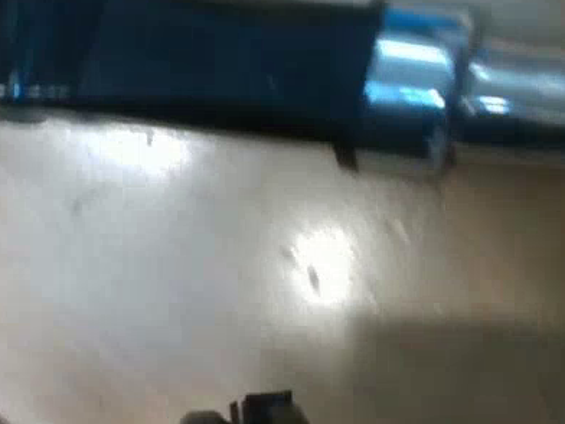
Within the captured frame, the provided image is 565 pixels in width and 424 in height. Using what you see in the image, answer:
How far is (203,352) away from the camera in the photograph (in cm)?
15.5

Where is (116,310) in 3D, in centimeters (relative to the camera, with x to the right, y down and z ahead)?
(-3.1, 1.8, 16.0)

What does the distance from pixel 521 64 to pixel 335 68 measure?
0.025 meters

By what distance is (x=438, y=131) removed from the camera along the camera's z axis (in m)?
0.118

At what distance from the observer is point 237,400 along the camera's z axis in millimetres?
154

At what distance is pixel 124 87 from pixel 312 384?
59 mm

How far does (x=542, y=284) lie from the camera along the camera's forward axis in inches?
5.32

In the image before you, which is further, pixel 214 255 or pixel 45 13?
pixel 214 255

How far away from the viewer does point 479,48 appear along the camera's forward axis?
0.122m

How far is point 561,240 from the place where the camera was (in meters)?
0.133

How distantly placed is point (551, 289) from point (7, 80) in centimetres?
8.8

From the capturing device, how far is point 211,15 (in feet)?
0.409

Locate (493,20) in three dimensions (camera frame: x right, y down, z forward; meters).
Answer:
(0.030, -0.027, 0.132)

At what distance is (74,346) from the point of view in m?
0.164

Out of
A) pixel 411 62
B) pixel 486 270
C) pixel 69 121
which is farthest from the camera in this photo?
pixel 69 121

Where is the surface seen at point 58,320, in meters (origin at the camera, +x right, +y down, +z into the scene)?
(-0.043, 0.021, 0.165)

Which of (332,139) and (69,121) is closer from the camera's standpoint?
(332,139)

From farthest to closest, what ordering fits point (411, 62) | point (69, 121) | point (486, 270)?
point (69, 121) → point (486, 270) → point (411, 62)

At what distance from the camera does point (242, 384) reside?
0.153 m

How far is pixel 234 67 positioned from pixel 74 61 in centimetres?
2.6

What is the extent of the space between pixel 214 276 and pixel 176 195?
1.6 centimetres

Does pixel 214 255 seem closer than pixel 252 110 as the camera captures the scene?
No
